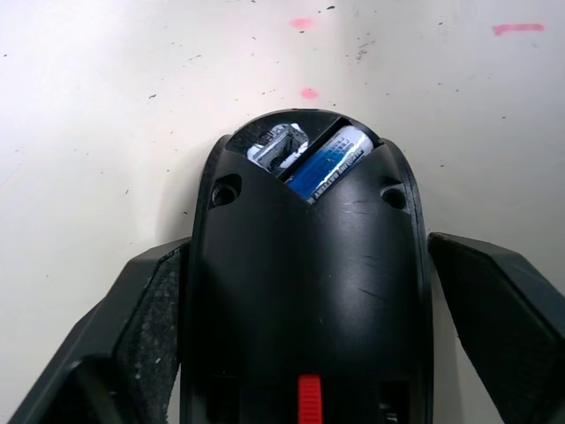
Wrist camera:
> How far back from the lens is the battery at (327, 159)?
roughly 9.3 centimeters
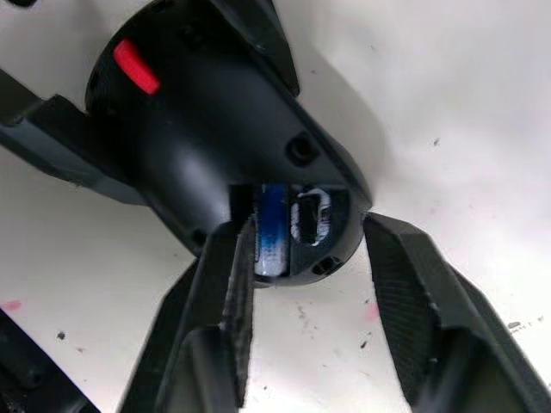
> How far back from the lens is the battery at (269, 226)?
roughly 11.2 centimeters
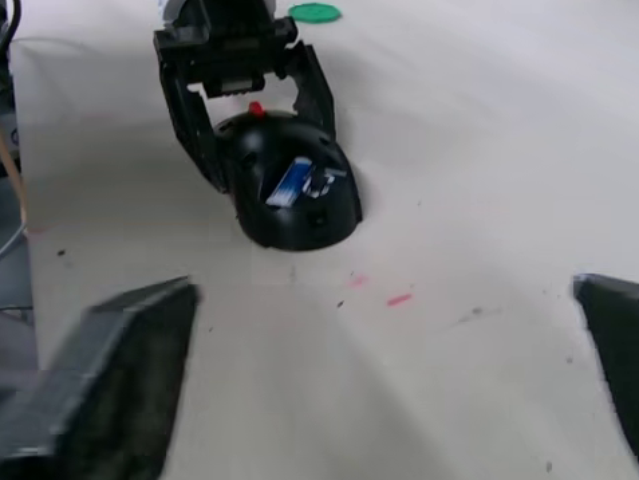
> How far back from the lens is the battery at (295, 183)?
roughly 25.5 centimeters
